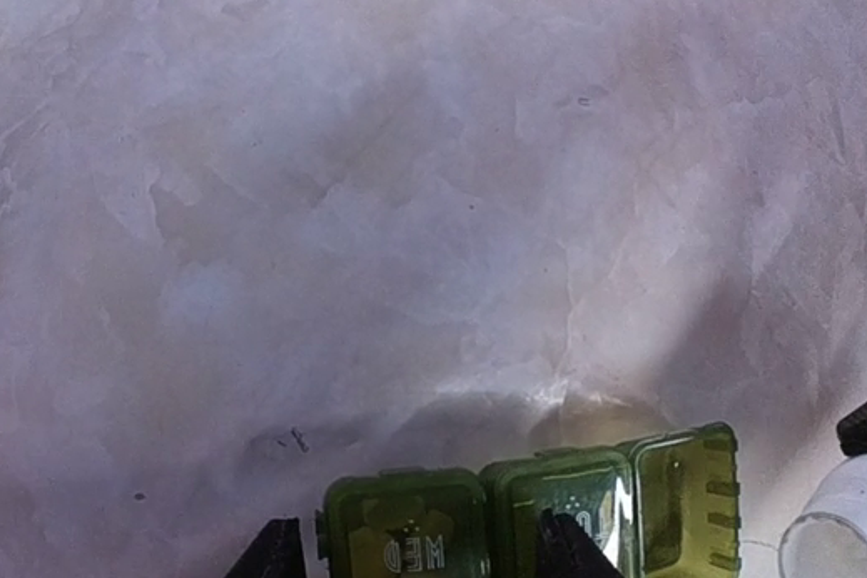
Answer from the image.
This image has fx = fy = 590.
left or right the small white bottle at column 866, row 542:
Right
